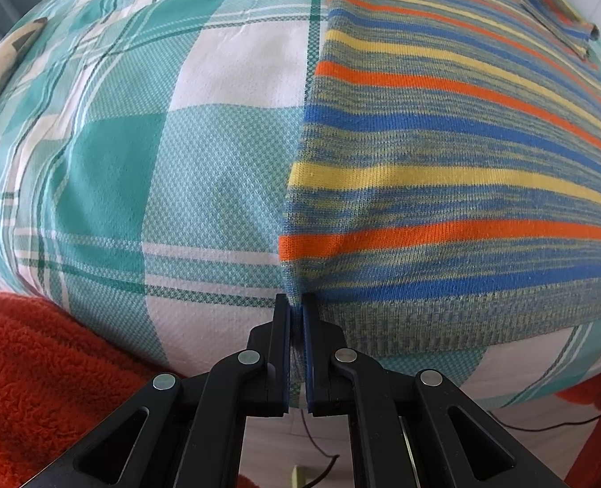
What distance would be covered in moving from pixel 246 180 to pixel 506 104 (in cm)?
14.9

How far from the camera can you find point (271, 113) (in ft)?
0.385

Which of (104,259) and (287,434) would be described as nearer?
(104,259)

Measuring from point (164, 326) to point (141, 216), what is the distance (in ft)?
0.184

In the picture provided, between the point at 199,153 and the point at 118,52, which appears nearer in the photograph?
the point at 199,153

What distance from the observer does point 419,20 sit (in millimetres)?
124

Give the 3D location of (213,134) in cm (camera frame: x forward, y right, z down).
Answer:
(11.7, -4.1, -5.1)

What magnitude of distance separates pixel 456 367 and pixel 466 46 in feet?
0.622

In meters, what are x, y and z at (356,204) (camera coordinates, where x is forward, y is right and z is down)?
(0.105, 0.022, -0.015)

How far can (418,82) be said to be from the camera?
112mm

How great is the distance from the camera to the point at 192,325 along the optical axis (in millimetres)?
121

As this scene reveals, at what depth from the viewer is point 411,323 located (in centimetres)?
10.1

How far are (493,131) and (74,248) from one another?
23.4cm

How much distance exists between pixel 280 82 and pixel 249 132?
33 mm

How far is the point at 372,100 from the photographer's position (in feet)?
0.368

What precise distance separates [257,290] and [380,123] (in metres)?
0.090

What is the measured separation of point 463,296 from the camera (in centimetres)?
9.8

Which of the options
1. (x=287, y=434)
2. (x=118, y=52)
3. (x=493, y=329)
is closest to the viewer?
(x=493, y=329)

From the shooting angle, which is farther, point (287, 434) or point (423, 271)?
point (287, 434)

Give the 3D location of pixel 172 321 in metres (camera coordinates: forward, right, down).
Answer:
(0.121, -0.063, 0.039)

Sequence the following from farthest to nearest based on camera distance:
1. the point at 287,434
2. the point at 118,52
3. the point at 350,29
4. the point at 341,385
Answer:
the point at 287,434 → the point at 118,52 → the point at 350,29 → the point at 341,385

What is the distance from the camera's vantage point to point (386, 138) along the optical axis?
0.356 ft

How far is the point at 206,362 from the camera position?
0.131 metres
